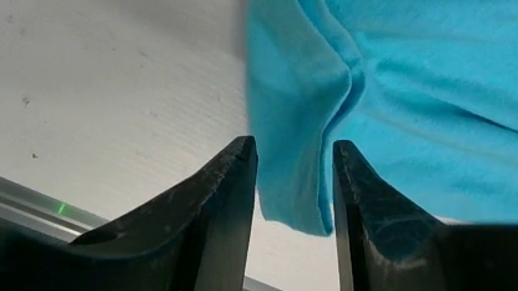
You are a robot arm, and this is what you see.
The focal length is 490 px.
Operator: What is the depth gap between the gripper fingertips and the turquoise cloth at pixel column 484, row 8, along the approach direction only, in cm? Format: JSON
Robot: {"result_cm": 4.4}
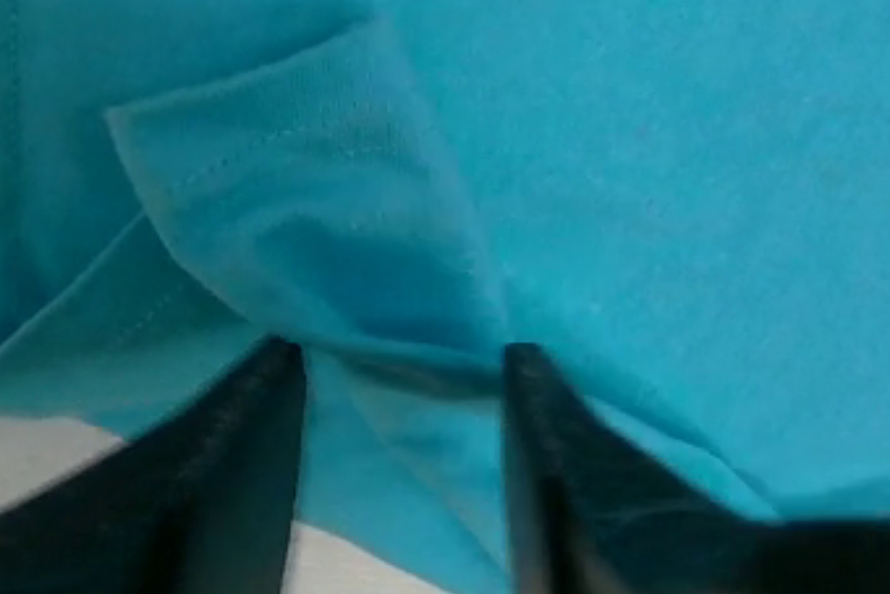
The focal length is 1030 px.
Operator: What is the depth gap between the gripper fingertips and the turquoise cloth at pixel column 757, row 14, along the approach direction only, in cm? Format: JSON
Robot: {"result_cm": 4.6}
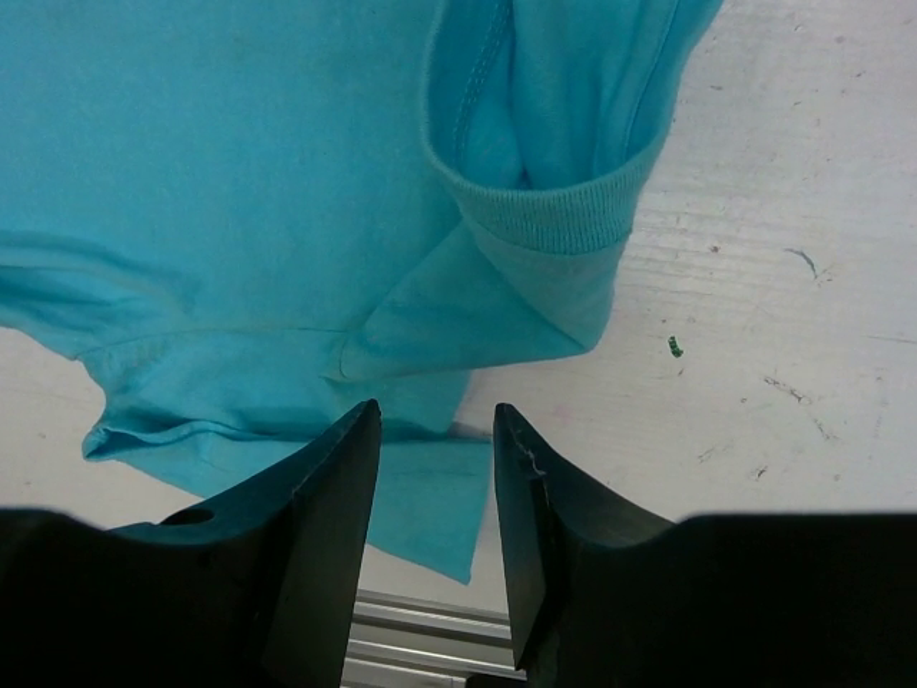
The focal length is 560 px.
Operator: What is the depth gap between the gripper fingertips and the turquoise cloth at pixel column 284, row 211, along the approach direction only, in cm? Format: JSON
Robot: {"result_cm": 6.7}
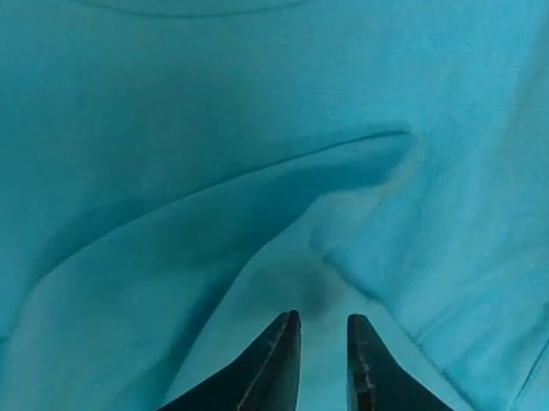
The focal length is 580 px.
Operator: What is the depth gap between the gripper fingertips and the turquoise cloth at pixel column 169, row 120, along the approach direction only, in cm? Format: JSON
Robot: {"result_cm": 4.2}
